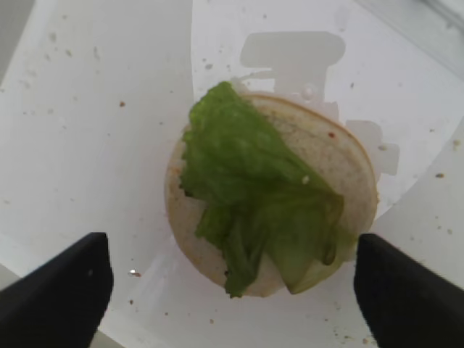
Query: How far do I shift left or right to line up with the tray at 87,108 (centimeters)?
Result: left 6.6
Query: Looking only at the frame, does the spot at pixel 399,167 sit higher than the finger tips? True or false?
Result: true
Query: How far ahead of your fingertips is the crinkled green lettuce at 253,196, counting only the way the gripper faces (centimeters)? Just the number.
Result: 2.2
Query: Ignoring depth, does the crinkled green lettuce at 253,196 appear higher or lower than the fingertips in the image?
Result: higher
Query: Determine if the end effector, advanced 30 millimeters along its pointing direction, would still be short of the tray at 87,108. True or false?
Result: true
